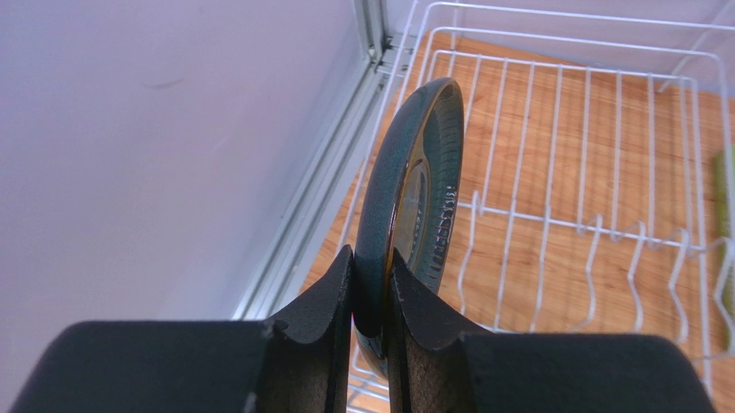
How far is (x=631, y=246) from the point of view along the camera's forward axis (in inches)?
13.92

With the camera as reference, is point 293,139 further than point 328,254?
Yes

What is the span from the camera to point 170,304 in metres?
0.308

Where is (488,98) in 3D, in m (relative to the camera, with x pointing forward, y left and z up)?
(0.435, -0.136, 0.131)

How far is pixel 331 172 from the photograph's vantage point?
0.442m

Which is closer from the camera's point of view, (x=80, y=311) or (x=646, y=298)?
(x=80, y=311)

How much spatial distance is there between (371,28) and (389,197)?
1.445ft

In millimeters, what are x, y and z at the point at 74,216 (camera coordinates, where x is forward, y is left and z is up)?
(213, 172, -4)

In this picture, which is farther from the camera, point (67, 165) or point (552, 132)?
point (552, 132)

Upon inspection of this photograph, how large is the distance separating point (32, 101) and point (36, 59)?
0.020 metres

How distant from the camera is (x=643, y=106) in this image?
16.07 inches

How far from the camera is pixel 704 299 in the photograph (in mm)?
327

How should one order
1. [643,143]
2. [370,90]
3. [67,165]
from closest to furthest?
[67,165] < [643,143] < [370,90]

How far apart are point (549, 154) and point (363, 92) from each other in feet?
0.783

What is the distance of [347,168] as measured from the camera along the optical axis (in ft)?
1.452

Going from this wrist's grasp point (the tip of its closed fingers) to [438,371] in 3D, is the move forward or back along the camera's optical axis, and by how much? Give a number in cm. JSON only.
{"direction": "back", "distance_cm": 10.3}

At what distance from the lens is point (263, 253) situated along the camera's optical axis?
424 millimetres

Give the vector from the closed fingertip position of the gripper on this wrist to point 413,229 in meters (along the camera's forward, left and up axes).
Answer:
(0.054, -0.023, 0.009)

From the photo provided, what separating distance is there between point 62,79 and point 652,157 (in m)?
0.489

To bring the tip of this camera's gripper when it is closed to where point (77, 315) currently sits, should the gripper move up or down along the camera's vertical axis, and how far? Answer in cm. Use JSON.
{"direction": "down", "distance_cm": 4.7}

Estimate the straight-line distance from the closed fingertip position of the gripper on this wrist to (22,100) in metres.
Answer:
0.181

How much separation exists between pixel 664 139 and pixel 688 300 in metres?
0.169

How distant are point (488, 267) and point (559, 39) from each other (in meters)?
0.267

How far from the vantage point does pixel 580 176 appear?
1.260 ft

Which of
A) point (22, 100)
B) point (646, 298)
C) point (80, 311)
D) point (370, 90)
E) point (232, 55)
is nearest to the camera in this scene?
point (22, 100)

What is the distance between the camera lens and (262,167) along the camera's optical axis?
37.3 cm

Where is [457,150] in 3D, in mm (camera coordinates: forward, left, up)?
(217, -49, 35)
